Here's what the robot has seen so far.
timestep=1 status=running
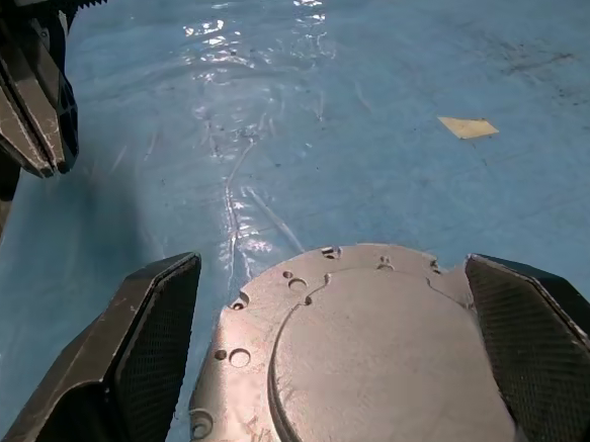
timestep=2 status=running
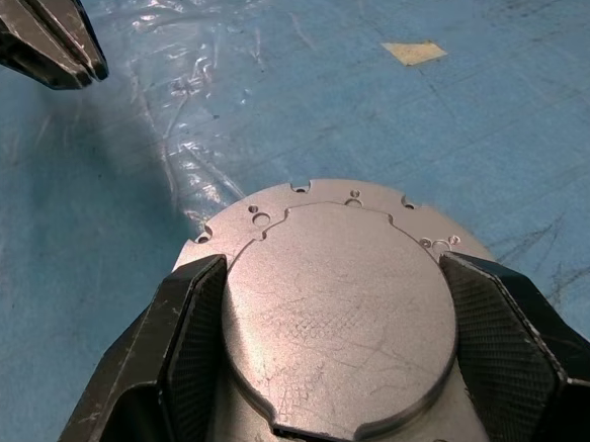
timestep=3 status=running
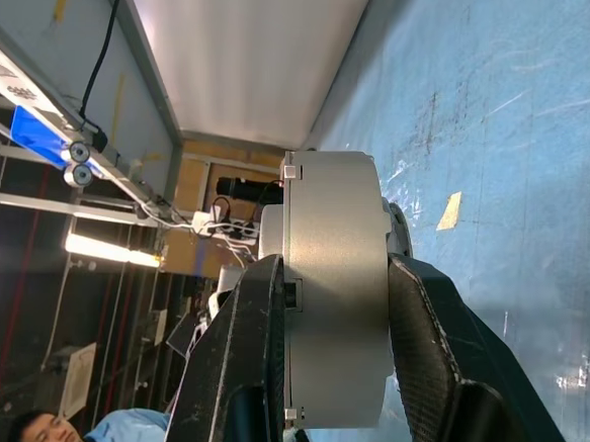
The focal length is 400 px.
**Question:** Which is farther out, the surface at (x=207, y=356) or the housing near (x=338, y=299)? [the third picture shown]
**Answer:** The housing near (x=338, y=299), it's more distant.

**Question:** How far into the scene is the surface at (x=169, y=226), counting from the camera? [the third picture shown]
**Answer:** About 1060 mm from the camera.

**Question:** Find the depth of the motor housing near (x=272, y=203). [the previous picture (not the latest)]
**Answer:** 118 mm from the camera.

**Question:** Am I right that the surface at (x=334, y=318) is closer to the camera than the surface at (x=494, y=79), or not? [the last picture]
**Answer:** Yes.

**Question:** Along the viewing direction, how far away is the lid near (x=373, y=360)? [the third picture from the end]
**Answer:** It's about 83 mm away.

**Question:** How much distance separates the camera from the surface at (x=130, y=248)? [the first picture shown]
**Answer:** I'd say 199 mm.

